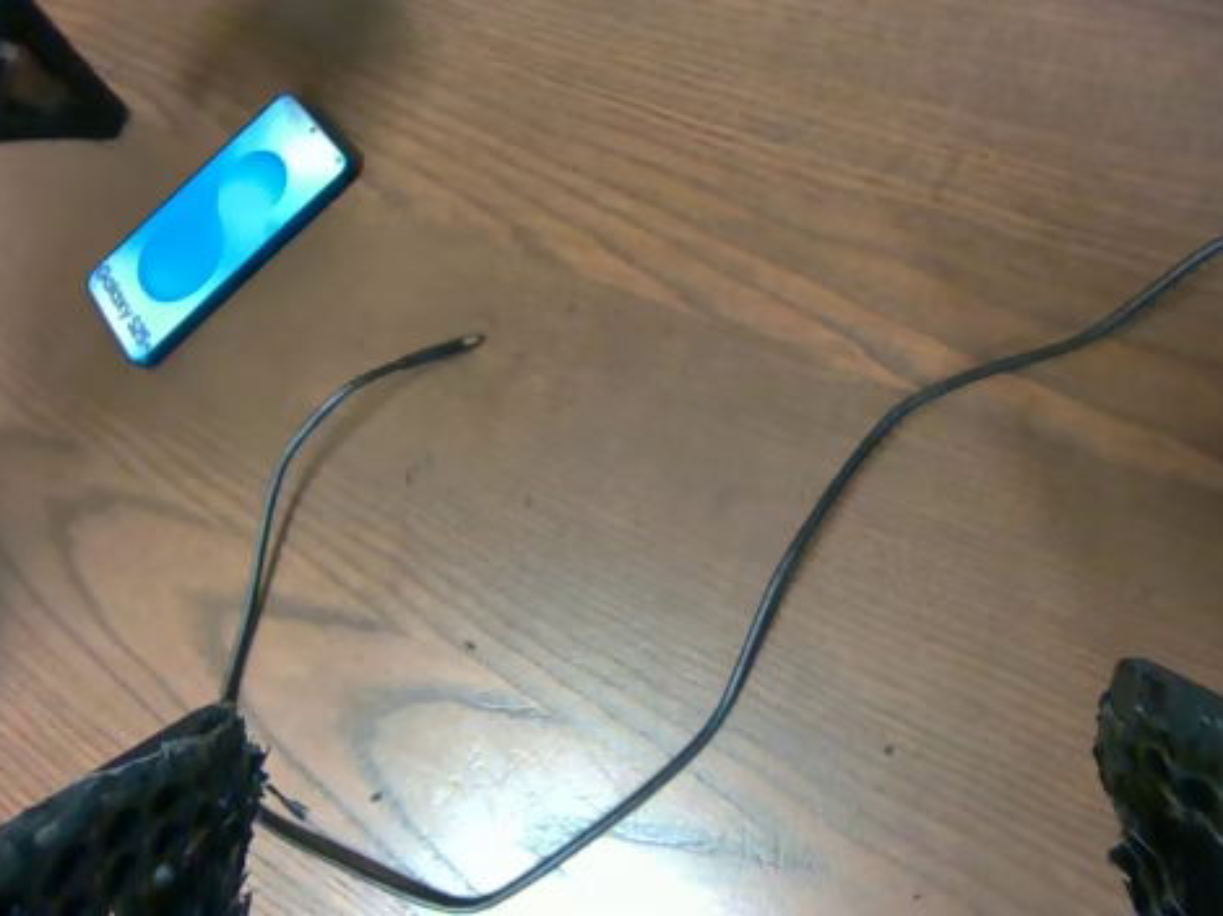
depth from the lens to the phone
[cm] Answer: ~44.0cm
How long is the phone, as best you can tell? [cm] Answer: ~15.6cm
